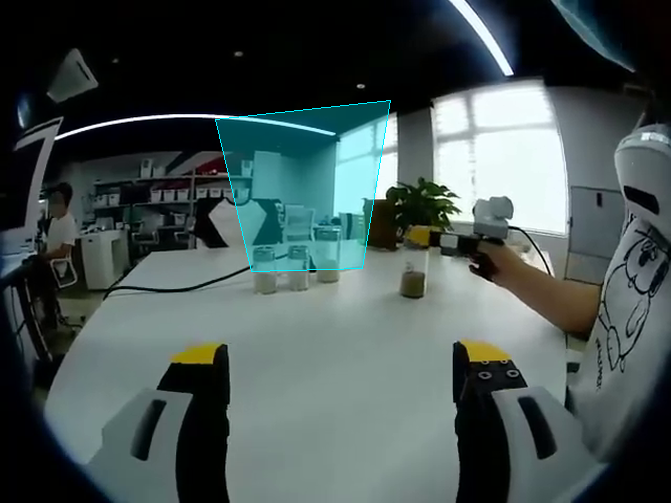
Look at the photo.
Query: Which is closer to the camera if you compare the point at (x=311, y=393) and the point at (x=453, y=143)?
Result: Between the point at (x=311, y=393) and the point at (x=453, y=143), the lens is nearest to the point at (x=311, y=393).
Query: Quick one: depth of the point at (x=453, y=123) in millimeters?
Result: The distance from the camera to the point at (x=453, y=123) is 2279 millimeters.
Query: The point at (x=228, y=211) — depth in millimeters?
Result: By my estimate, the point at (x=228, y=211) is 1060 millimeters from the camera.
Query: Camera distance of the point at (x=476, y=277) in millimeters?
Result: The point at (x=476, y=277) sits 581 millimeters from the camera.
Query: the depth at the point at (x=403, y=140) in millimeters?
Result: The range from the camera to the point at (x=403, y=140) is 2956 millimeters.
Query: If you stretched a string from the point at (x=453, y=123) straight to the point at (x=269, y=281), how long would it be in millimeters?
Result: The distance separating the point at (x=453, y=123) and the point at (x=269, y=281) is roughly 2989 millimeters.
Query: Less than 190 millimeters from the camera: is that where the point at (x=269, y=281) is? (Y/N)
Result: N
